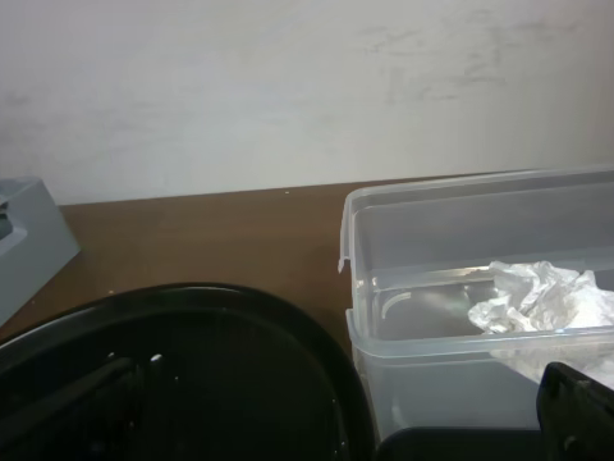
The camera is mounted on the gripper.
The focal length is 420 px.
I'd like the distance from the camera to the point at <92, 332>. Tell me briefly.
40.2 cm or so.
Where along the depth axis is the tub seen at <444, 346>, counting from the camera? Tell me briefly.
About 18.4 cm.
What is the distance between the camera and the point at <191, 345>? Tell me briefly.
Estimated at 36.4 cm.
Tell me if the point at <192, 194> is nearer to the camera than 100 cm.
Yes
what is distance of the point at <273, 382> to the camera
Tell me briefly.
It's roughly 31.3 cm from the lens.
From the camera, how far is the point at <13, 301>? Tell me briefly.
Maybe 45.7 cm.
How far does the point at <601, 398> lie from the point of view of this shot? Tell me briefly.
Close to 7.0 cm.
